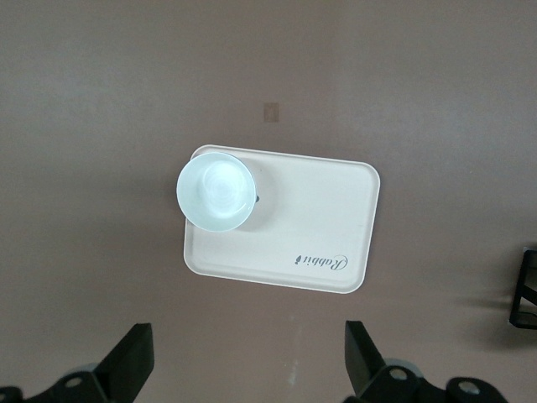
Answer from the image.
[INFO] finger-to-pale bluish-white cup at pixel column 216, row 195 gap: 14.9 in.
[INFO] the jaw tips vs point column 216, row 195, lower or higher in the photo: Lower.
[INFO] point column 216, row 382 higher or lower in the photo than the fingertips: Lower.
